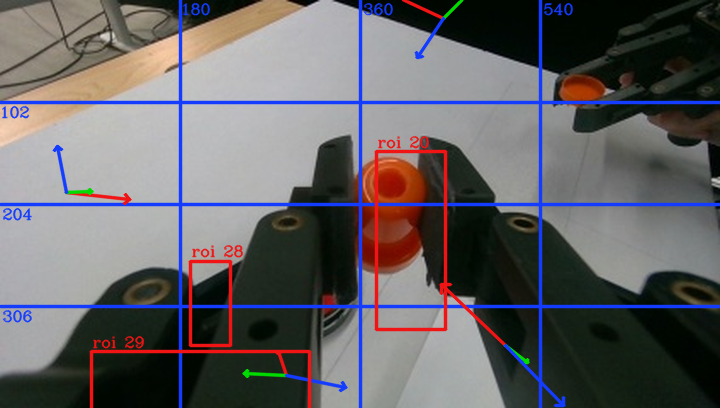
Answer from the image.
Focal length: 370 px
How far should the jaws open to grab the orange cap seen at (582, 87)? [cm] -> 2.9
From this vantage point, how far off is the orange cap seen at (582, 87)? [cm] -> 25.1
